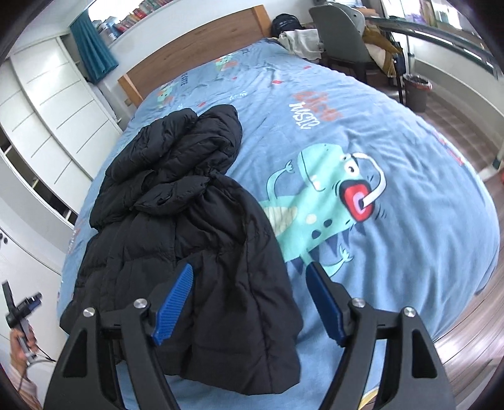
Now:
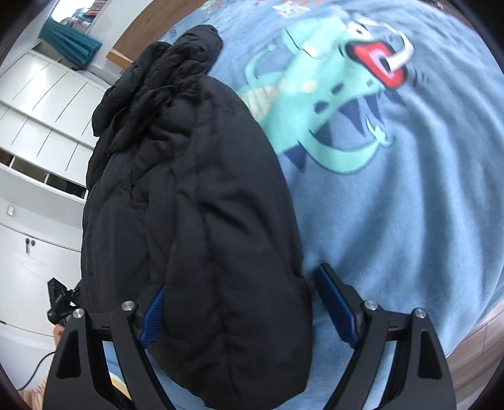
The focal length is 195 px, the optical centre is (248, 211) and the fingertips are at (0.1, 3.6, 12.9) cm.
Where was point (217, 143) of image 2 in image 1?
[261, 258]
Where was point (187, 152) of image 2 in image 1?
[242, 258]
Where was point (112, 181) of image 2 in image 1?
[152, 246]
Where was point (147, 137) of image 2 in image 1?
[186, 218]
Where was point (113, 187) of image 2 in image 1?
[153, 251]
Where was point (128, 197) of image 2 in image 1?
[174, 267]
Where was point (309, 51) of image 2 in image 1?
[315, 184]
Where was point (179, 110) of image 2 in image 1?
[221, 211]
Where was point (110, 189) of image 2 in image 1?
[149, 251]
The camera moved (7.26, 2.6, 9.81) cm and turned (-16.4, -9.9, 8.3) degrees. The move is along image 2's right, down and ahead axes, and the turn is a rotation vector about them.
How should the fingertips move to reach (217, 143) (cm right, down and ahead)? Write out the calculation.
In image 1: (261, 258)
Lens distortion: small
With the camera's turn undone = (261, 258) rotated by (16.4, 9.9, -8.3) degrees = (298, 197)
Disparity in x = 298 - 217 = 81 px
Pixels from centre = 298 - 248 = 50 px
Depth = (focal length * move right - pixels from centre * move ahead) / disparity = (195 * 7.26 - 50 * 9.81) / 81 = (1415.7 - 490.5) / 81 = 925.2 / 81 = 11.4 cm
Right of the camera: about -2.0 cm
Down from the camera: about -4.3 cm
From the fingertips = (right, down, depth) - fingertips = (-2.0, -4.3, 11.4) - (0.1, 3.6, 12.9) = (-2.1, -7.9, -1.5) cm
Would the fingertips close on that exact spot? no
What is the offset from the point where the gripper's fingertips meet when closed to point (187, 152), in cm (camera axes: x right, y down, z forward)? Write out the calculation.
In image 1: (242, 258)
Lens distortion: small
With the camera's turn undone = (242, 258) rotated by (16.4, 9.9, -8.3) degrees = (278, 199)
Disparity in x = 278 - 187 = 91 px
Pixels from centre = 278 - 248 = 30 px
Depth = (focal length * move right - pixels from centre * move ahead) / disparity = (195 * 7.26 - 30 * 9.81) / 91 = (1415.7 - 294.3) / 91 = 1121.4 / 91 = 12.3 cm
Right of the camera: about -4.2 cm
Down from the camera: about -4.0 cm
From the fingertips = (right, down, depth) - fingertips = (-4.2, -4.0, 12.3) - (0.1, 3.6, 12.9) = (-4.3, -7.6, -0.6) cm
Would the fingertips close on that exact spot? no
